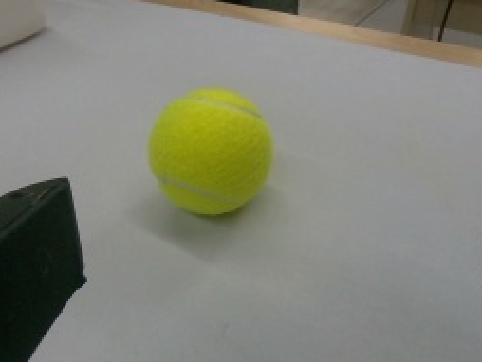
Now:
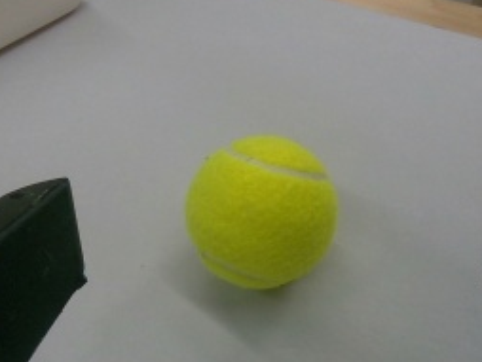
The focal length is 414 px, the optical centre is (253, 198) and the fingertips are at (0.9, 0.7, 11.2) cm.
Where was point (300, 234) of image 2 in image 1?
[242, 152]
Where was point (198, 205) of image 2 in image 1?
[159, 137]
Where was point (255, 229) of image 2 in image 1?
[206, 147]
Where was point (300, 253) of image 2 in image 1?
[243, 169]
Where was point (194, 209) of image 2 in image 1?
[156, 142]
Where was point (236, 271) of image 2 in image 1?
[191, 190]
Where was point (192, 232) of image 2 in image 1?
[154, 162]
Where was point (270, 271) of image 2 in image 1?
[219, 185]
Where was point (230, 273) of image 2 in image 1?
[187, 194]
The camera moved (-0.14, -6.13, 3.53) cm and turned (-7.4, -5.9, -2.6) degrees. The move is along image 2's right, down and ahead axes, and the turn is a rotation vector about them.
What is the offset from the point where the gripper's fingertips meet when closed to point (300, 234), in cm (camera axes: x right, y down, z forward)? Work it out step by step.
Same point in image 1: (242, 152)
Lens distortion: small
Without the rotation = (242, 152) rotated by (7.4, 5.9, 2.6) degrees = (288, 97)
Disparity in y = 97 - 234 = -137 px
Pixels from centre = 97 - 198 = -101 px
Depth = (focal length · move down - pixels from centre · move ahead) / disparity = (414 · (-6.13) - (-101) · 3.53) / (-137) = (-2537.82 - (-356.53)) / (-137) = -2181.29 / (-137) = 15.9 cm
Right of the camera = (x - centre x) · depth / focal length = (300 - 253) · 15.9 / 414 = 1.8 cm
Down from the camera = (y - centre y) · depth / focal length = (234 - 198) · 15.9 / 414 = 1.4 cm
Offset = (right, down, depth) - fingertips = (1.8, 1.4, 15.9) - (0.9, 0.7, 11.2) = (0.9, 0.7, 4.7) cm
Would closing now pinch that exact spot? no
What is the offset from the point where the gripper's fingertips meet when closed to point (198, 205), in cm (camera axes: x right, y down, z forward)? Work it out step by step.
Same point in image 1: (159, 137)
Lens distortion: small
Without the rotation = (159, 137) rotated by (7.4, 5.9, 2.6) degrees = (205, 79)
Disparity in y = 79 - 205 = -126 px
Pixels from centre = 79 - 198 = -119 px
Depth = (focal length · move down - pixels from centre · move ahead) / disparity = (414 · (-6.13) - (-119) · 3.53) / (-126) = (-2537.82 - (-420.07)) / (-126) = -2117.75 / (-126) = 16.8 cm
Right of the camera = (x - centre x) · depth / focal length = (198 - 253) · 16.8 / 414 = -2.2 cm
Down from the camera = (y - centre y) · depth / focal length = (205 - 198) · 16.8 / 414 = 0.3 cm
Offset = (right, down, depth) - fingertips = (-2.2, 0.3, 16.8) - (0.9, 0.7, 11.2) = (-3.1, -0.4, 5.6) cm
Would closing now pinch that exact spot? no
